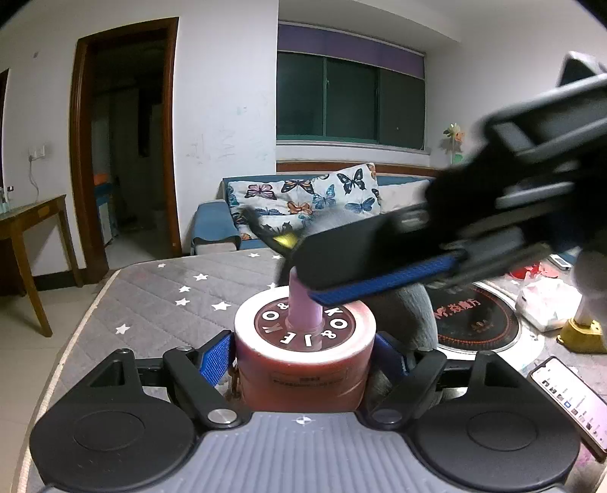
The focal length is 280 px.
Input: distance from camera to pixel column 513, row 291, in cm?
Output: 42.8 cm.
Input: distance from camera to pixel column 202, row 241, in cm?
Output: 115.7 cm.
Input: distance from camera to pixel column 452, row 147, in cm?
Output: 250.2 cm.
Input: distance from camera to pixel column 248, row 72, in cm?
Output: 160.4 cm.
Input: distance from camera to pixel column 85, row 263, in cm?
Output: 167.7 cm.
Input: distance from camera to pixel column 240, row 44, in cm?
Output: 149.0 cm.
